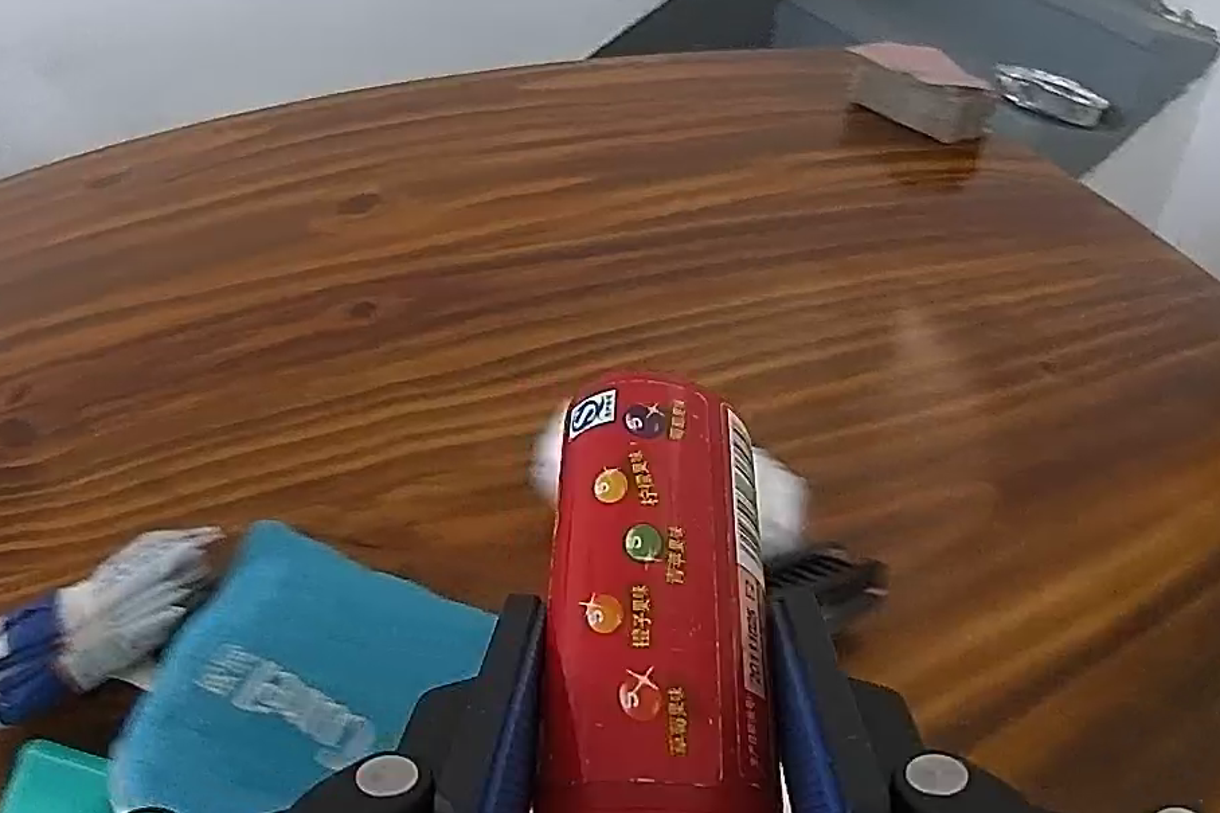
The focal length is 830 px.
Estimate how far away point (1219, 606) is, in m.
0.245
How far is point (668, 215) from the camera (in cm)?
43.5
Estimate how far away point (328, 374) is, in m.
0.323
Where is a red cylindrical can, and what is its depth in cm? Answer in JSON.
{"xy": [653, 810], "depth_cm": 9.0}
